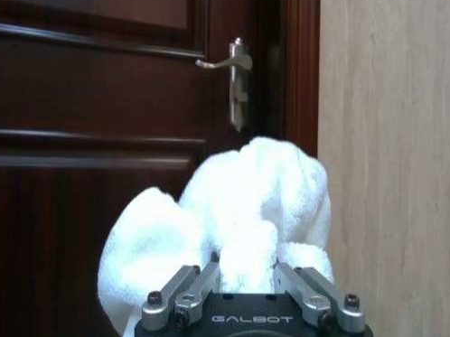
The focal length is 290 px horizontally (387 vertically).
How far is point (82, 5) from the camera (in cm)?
55.7
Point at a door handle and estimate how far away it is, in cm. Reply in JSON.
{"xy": [239, 62], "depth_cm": 63.1}
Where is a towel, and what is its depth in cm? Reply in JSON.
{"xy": [253, 205], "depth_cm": 20.3}
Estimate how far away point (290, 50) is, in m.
0.57
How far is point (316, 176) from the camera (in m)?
0.23
